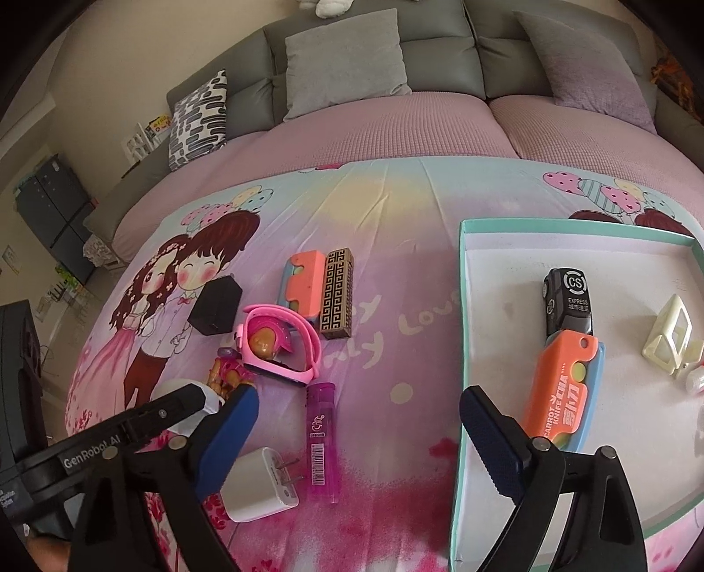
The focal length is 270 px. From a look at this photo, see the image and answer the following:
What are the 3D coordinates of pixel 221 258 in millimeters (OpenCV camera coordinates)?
(-170, -66, 304)

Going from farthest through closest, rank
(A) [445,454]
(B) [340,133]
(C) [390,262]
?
(B) [340,133] > (C) [390,262] > (A) [445,454]

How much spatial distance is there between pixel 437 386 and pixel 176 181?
1.121 m

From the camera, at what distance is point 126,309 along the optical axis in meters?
0.328

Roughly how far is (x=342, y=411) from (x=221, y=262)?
0.789ft

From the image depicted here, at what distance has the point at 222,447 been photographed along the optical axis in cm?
7.4

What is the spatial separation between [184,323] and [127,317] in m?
0.174

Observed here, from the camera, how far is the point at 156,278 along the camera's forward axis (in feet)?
1.101

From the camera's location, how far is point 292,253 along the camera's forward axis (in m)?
0.267

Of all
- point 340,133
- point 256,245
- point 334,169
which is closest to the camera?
point 256,245

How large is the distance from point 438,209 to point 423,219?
20mm

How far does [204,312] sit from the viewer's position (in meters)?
0.221

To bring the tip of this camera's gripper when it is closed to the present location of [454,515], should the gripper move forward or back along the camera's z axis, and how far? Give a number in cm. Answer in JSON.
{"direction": "back", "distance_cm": 3.7}

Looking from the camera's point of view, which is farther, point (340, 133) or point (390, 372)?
point (340, 133)

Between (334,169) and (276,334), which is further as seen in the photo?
(334,169)

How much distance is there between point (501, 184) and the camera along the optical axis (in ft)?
0.808

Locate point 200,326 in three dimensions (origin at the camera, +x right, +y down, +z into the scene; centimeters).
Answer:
(-15.1, 1.5, 22.9)

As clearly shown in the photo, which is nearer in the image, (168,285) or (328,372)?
(328,372)

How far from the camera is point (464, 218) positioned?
0.230m

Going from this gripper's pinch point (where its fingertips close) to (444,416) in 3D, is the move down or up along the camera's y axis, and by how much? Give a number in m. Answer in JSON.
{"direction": "down", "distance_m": 0.026}

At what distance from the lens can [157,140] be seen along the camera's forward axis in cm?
115.9

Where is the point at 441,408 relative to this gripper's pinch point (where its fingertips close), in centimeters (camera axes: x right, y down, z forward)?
(5.0, 2.2, 2.0)

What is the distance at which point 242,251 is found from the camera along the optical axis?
0.296 meters

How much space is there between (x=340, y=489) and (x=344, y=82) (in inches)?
34.66

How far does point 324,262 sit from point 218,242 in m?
0.193

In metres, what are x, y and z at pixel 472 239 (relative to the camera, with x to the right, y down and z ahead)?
(0.091, -0.056, 0.195)

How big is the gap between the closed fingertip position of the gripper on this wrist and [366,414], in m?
0.044
